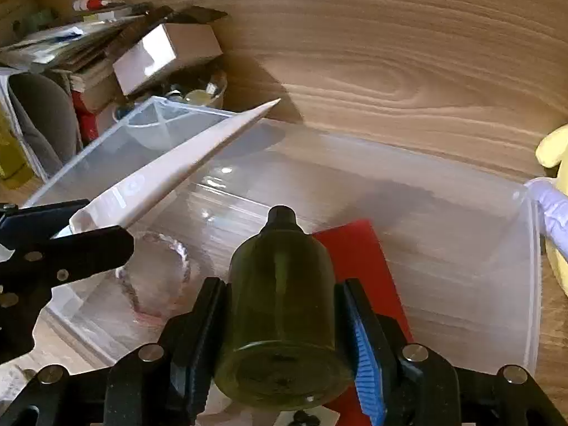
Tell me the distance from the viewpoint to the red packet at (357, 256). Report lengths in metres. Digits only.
0.182
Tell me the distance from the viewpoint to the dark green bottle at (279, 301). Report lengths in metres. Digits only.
0.095
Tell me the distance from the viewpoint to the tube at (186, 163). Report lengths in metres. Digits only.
0.155
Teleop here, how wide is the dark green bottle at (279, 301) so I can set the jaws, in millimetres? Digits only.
33
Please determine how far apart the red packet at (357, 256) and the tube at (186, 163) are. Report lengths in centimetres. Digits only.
10.1
